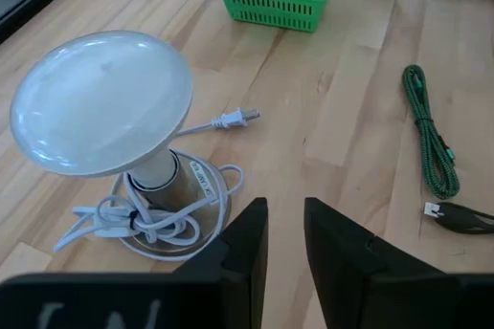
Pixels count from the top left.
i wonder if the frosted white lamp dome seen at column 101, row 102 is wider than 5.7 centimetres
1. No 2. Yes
2.
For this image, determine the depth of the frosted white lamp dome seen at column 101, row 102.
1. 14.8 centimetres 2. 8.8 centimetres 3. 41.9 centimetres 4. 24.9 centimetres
1.
